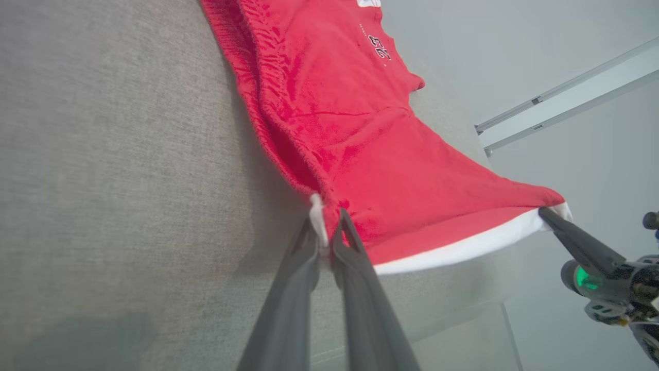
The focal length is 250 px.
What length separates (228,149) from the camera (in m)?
0.145

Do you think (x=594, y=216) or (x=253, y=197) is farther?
(x=594, y=216)

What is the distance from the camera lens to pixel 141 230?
11.1 centimetres

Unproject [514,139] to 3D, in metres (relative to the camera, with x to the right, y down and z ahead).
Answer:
(0.822, -0.258, 1.107)

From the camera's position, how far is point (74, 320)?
9.1cm

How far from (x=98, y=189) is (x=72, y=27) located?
0.253 ft

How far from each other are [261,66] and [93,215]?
0.385ft

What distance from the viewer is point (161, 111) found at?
0.125m

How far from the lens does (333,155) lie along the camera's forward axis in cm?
18.0

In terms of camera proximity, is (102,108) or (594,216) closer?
(102,108)

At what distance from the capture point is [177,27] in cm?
14.2

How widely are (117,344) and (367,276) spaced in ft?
0.355

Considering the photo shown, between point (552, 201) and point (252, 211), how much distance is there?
28.9 centimetres

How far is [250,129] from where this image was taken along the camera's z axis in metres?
0.159

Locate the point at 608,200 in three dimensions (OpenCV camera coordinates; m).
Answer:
(0.927, 0.008, 0.795)

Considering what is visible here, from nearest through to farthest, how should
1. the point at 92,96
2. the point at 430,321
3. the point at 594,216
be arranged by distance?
the point at 92,96, the point at 430,321, the point at 594,216

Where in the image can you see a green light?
[584, 279]

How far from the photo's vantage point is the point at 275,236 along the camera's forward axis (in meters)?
0.156
